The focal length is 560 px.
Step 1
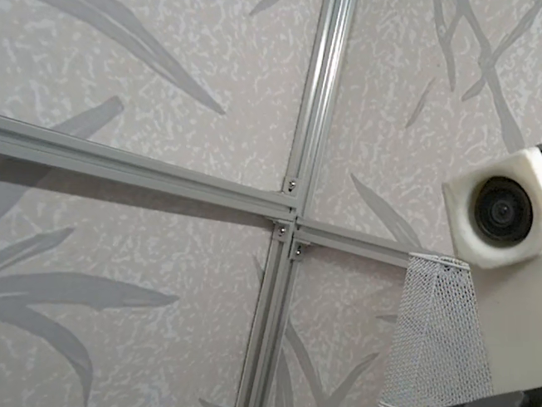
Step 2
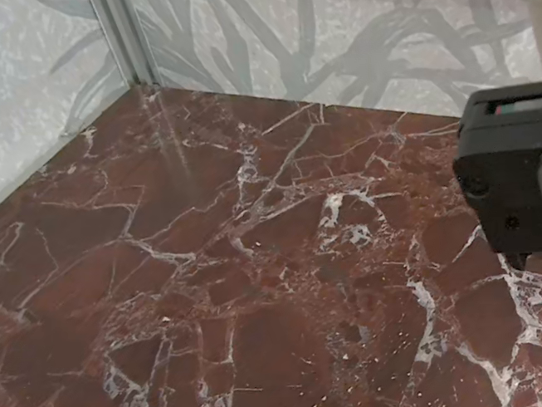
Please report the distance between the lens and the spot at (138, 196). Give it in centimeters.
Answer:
66.4 centimetres
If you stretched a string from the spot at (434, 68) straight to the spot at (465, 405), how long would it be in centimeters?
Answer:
46.3 centimetres
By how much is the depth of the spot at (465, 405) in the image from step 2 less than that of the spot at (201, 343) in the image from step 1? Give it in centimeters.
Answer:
44.7 centimetres
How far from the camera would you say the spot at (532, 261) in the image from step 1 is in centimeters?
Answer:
16.5 centimetres
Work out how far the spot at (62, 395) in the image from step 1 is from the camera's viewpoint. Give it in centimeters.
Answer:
69.7 centimetres
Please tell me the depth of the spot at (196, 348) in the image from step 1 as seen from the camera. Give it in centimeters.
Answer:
82.1 centimetres
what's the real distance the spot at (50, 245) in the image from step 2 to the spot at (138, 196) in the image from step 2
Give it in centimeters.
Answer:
8.8 centimetres
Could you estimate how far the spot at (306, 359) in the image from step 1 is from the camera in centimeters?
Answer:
85.6 centimetres
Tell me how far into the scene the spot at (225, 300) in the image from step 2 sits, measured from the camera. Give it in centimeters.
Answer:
52.0 centimetres
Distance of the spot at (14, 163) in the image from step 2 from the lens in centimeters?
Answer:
76.5 centimetres
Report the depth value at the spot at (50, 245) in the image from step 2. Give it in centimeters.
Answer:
63.1 centimetres
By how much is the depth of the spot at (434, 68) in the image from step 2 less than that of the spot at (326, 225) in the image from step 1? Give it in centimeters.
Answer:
11.5 centimetres
